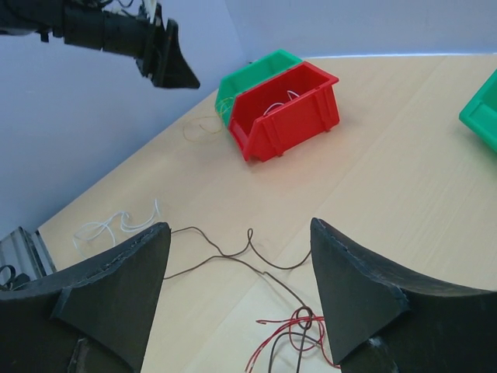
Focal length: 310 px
* **the red plastic bin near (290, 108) L/R of the jaws:** right
